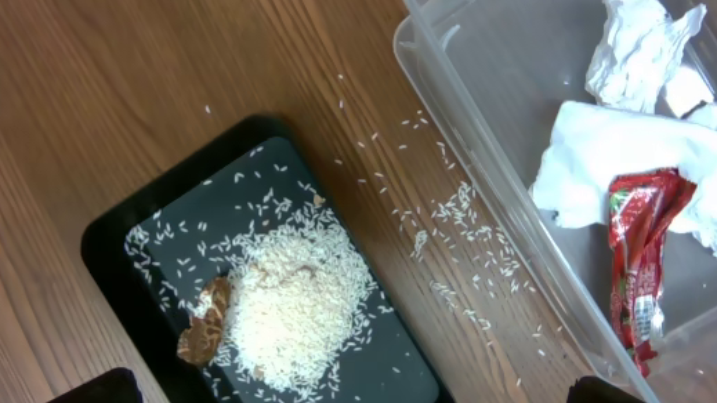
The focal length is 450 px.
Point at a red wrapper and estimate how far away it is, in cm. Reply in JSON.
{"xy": [651, 195], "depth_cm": 29.6}
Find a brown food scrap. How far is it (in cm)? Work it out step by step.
Location: (203, 336)
Endpoints: (189, 361), (227, 282)
Size in pixels = sqrt((227 - 189)^2 + (361 - 282)^2) = 88 px
Actual size ≈ 6.7 cm
Depth = focal length * actual size / size in pixels = 450 * 6.7 / 88 = 34.3 cm
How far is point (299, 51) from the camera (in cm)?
34.8
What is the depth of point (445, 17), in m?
0.333
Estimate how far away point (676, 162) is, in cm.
29.1
